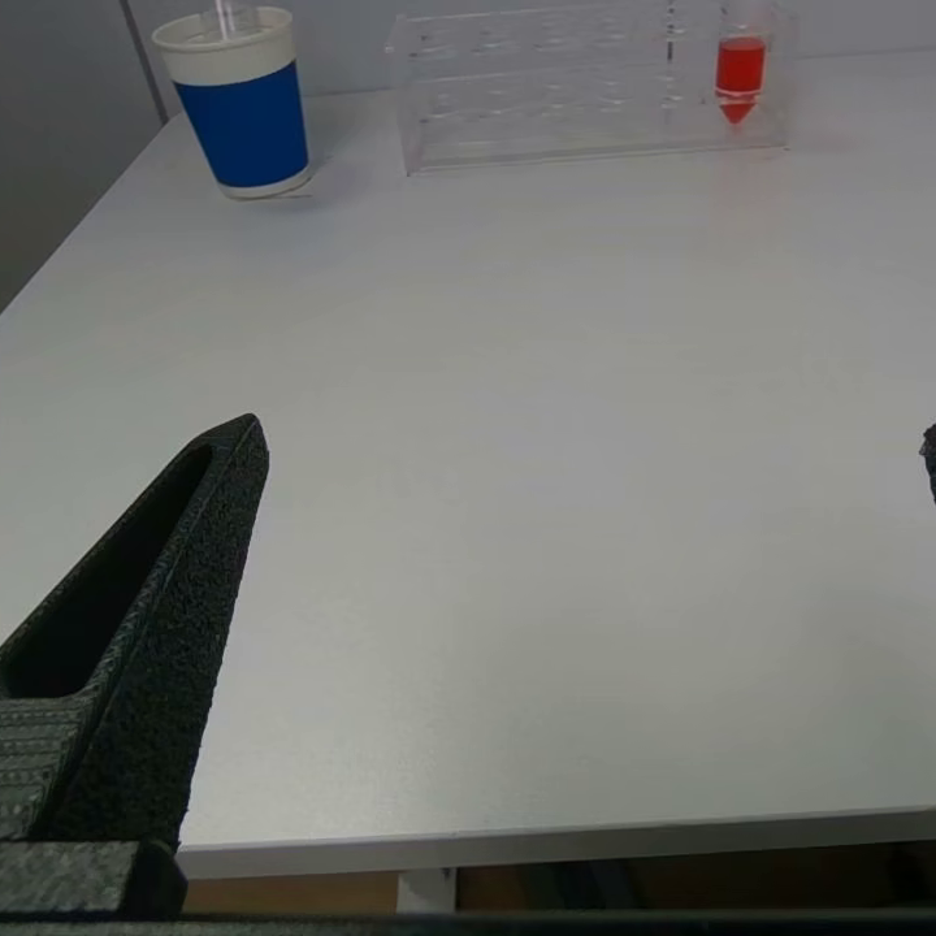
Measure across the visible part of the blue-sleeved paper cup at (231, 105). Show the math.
True span ≈ 7.0 cm
Edge pixels: (190, 124), (298, 75)
Span in pixels = sqrt((298 - 190)^2 + (124 - 75)^2) = 119 px
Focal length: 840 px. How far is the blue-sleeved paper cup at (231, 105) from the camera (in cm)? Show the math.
Distance = focal length * true span / span in pixels = 840 * 7.0 / 119 = 49.4 cm
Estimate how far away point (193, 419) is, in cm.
35.3
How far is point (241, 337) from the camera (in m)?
0.40
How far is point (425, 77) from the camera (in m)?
0.59
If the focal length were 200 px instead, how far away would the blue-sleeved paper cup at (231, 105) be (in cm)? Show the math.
Distance = focal length * true span / span in pixels = 200 * 7.0 / 119 = 11.8 cm
